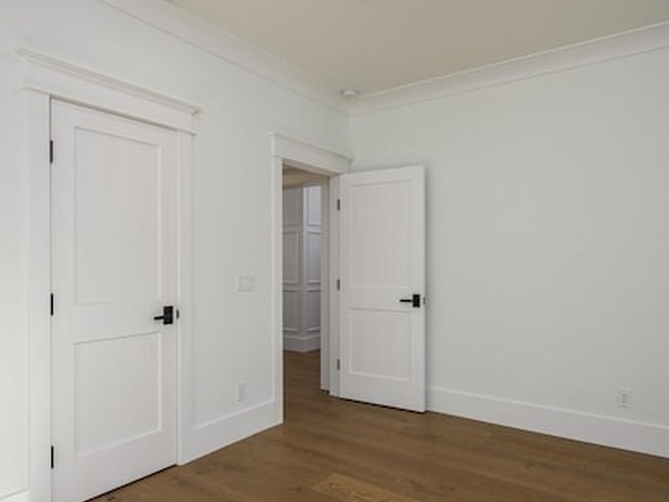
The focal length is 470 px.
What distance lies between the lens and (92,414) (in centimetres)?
253

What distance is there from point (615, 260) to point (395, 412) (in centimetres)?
211

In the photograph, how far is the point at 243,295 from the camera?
343cm

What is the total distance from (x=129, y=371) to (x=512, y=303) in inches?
111

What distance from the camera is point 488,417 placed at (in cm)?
374

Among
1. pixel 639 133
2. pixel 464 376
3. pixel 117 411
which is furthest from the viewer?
pixel 464 376

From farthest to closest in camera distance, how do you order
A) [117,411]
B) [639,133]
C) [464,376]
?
[464,376], [639,133], [117,411]

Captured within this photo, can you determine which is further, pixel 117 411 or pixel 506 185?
pixel 506 185

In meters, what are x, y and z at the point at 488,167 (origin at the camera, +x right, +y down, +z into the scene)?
(1.28, -0.68, 3.87)

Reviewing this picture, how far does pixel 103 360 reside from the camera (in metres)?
2.59

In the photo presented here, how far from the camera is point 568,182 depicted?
11.5 ft

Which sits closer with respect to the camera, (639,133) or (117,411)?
(117,411)

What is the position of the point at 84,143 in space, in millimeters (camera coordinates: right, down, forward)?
(-1338, -571, 2535)

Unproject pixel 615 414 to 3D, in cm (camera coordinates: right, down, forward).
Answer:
(199, 116, 325)

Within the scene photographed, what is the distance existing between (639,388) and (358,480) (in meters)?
2.05

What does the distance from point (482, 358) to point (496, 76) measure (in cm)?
230

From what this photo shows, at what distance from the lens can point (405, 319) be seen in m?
4.09

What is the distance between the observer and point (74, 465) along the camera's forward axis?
2.43m

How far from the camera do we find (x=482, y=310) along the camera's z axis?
385 centimetres

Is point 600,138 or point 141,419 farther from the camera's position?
point 600,138

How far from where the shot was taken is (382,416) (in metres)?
3.90

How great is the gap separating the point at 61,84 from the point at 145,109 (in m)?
0.47

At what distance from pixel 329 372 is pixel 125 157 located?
288cm
